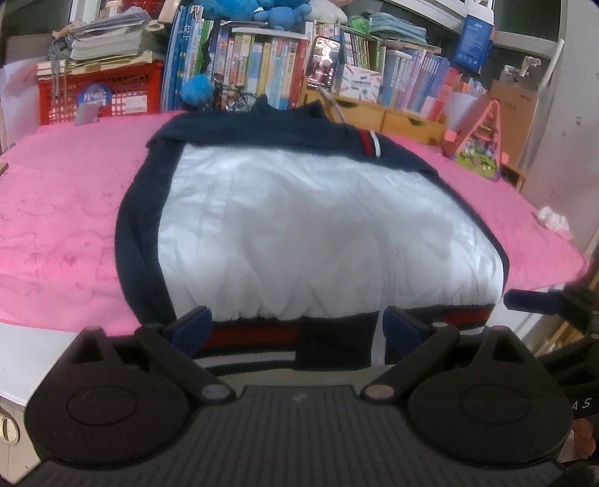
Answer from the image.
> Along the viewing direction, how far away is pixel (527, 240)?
approx. 362 millimeters
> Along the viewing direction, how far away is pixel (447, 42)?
approx. 738 millimeters
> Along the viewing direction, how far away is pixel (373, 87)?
approx. 664 millimeters
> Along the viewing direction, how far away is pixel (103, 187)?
approx. 248 millimeters
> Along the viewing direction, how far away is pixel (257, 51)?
approx. 583 millimeters
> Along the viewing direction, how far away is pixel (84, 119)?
approx. 465 millimeters
